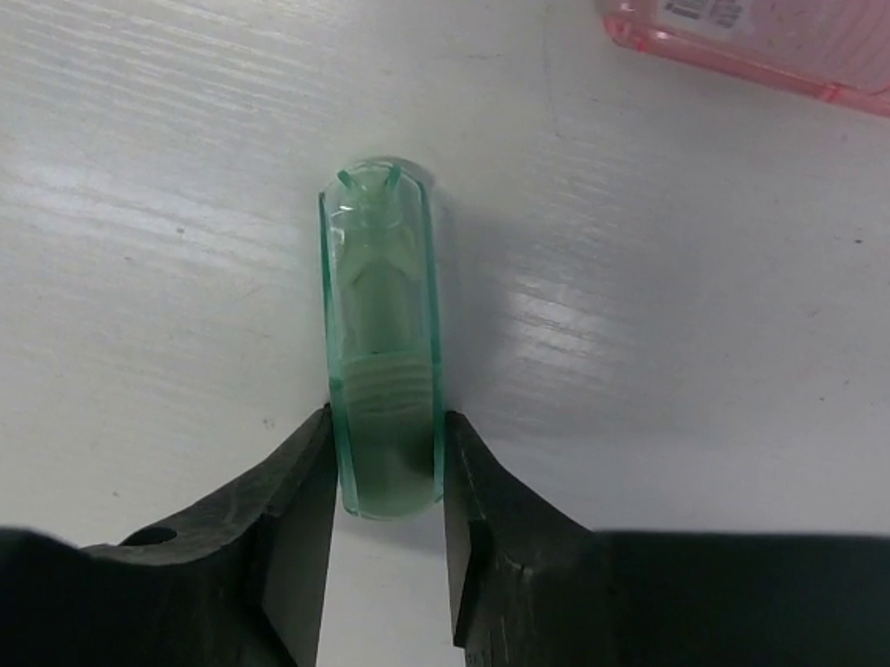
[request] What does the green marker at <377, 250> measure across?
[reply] About 2.3 centimeters
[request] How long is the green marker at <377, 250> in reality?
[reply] About 7.8 centimeters
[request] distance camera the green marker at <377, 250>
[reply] About 11.2 centimeters
